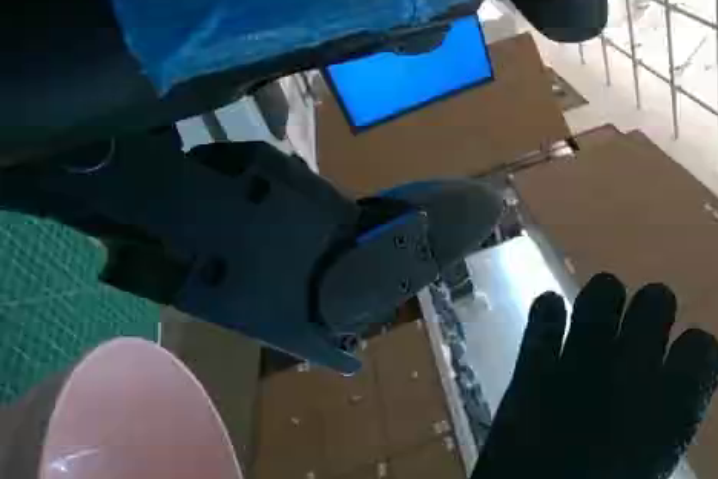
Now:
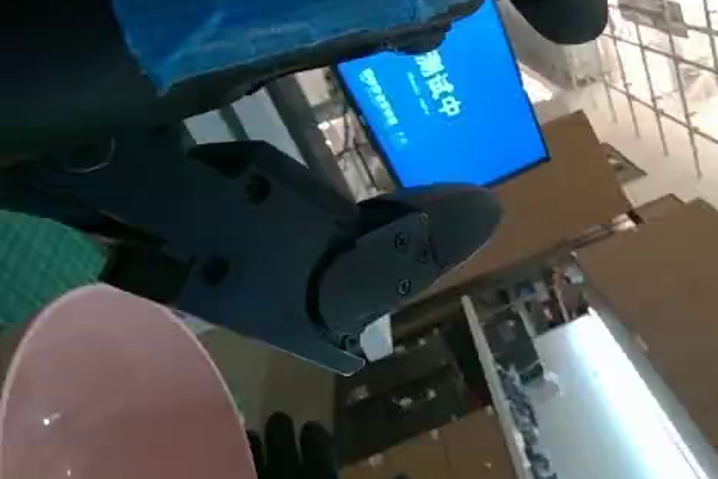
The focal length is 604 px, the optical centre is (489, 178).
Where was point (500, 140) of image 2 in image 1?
[445, 56]
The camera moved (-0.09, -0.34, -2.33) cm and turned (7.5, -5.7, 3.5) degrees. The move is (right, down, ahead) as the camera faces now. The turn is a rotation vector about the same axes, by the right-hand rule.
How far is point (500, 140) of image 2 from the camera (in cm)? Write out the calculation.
Same point in image 1: (445, 56)
Lens distortion: small
With the camera's turn undone = (445, 56) rotated by (-7.5, 5.7, -3.5) degrees = (501, 138)
Shift in y = 138 − 140 = -2 px, too small to triangulate
Depth ≈ 137.9 cm
